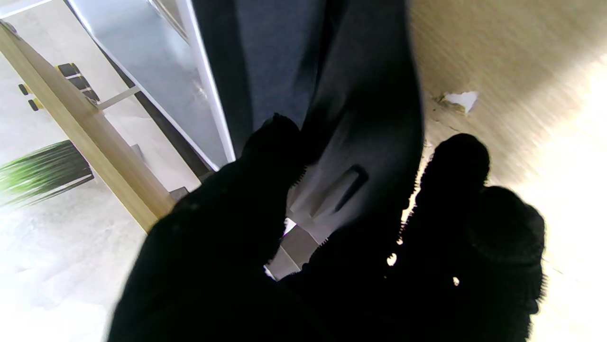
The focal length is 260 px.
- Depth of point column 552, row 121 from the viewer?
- Depth: 9.1cm.
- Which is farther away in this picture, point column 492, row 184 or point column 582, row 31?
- Probably point column 492, row 184.
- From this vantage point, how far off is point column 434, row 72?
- Roughly 11.0cm from the viewpoint.
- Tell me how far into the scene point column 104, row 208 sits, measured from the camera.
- It's 42.4cm away.
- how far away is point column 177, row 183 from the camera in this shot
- 49.4cm, roughly.
